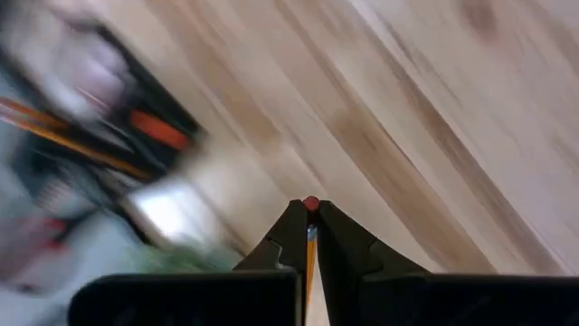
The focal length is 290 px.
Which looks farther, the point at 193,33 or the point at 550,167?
the point at 193,33

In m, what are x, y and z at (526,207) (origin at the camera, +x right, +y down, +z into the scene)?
(0.204, 0.037, 0.251)

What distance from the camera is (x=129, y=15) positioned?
1.082 feet

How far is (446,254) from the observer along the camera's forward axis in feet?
0.946

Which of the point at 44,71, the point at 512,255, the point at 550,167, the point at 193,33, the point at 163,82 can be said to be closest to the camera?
the point at 550,167

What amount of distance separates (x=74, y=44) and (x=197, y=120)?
0.619ft

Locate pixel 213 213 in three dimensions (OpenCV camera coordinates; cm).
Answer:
(-10.1, 6.2, 37.6)

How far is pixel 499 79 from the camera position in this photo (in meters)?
0.230

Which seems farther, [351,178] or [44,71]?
[44,71]

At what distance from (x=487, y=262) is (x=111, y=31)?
0.476 meters

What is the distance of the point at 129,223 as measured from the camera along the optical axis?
386mm

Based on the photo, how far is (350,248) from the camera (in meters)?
0.069

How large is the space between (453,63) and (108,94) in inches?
14.41

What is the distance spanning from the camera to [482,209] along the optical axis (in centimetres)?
26.4

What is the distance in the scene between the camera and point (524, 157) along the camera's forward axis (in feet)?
0.788

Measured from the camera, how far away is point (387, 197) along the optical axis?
0.292 meters

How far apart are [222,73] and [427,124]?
0.211 m

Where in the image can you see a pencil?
[310, 249]
